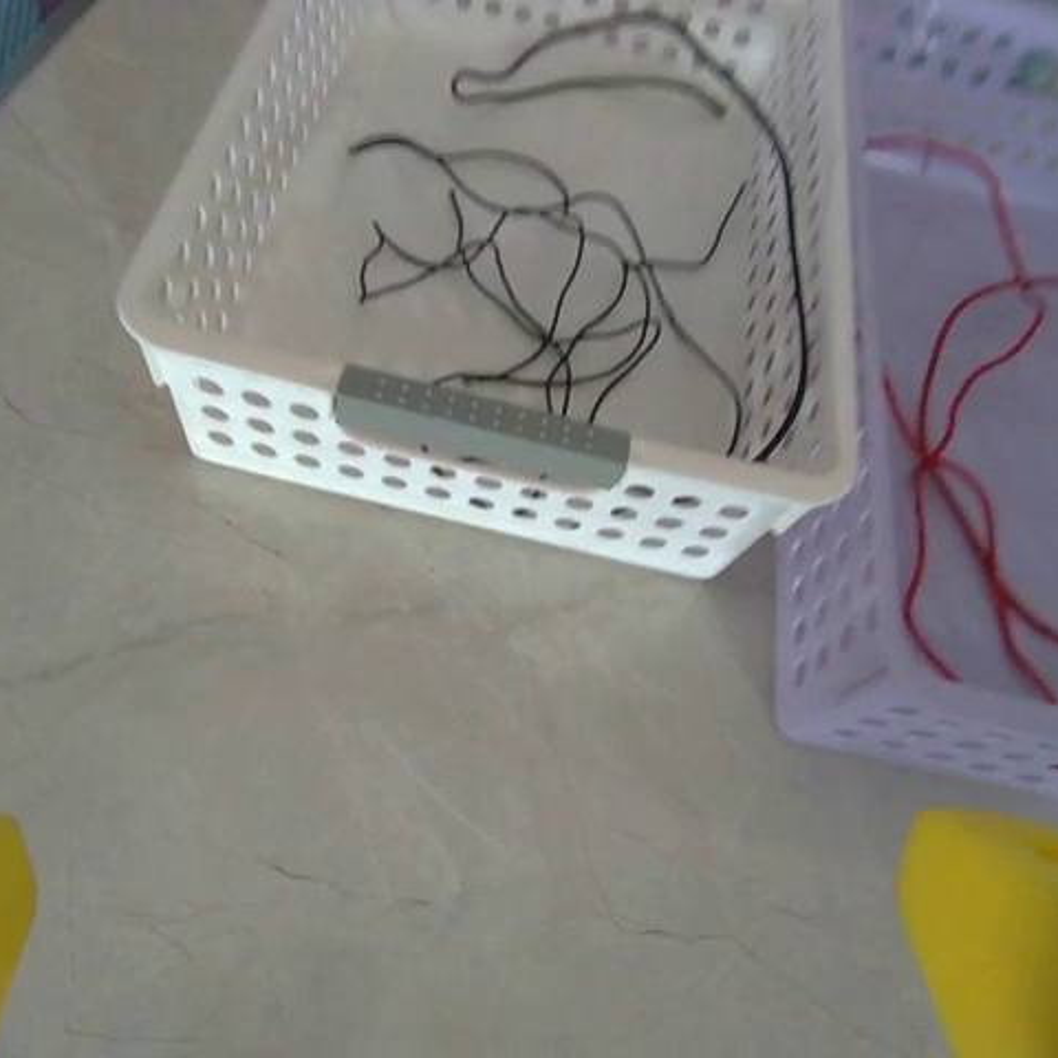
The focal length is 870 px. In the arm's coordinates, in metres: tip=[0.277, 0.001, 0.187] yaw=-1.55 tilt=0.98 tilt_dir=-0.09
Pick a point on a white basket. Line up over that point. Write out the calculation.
White basket: pixel (236, 298)
Where the gripper would land: (363, 961)
Gap right in the image ≈ -0.058 m
Gap up in the image ≈ 0.217 m
Image right, in the arm's axes = (cos(yaw), sin(yaw)) = (cos(-1.55), sin(-1.55)) = (0.021, -1.000)
Image up, in the arm's axes = (-sin(yaw), cos(yaw)) = (1.000, 0.021)
Move = gap right × image right + gap up × image up = -0.058 × (0.021, -1.000) + 0.217 × (1.000, 0.021) = (0.216, 0.063) m
New position = tip + move = (0.277, 0.001) + (0.216, 0.063) = (0.493, 0.064) m
Length of the move = √(0.216² + 0.063²) = 0.225 m
Lined up to begin with (within 0.02 m)? 0.225 ≥ 0.02, so no
